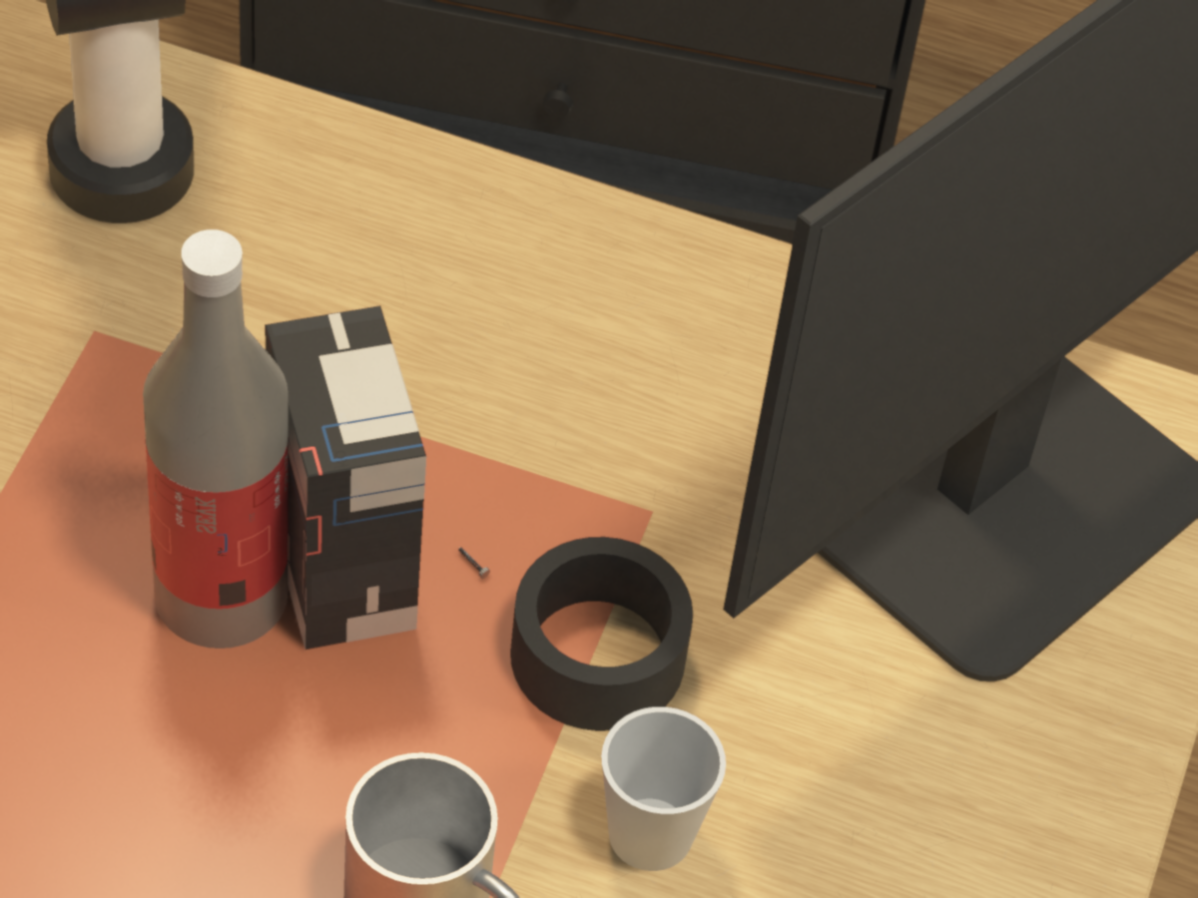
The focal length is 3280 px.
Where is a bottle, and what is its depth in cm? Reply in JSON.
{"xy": [217, 462], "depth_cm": 171.4}
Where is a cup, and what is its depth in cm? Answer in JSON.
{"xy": [659, 777], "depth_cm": 179.9}
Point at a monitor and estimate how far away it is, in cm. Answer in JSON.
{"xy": [975, 345], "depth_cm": 173.3}
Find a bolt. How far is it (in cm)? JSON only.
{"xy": [481, 570], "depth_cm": 189.2}
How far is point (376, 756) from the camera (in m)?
1.820
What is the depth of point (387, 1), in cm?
297.4
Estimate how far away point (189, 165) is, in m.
2.038
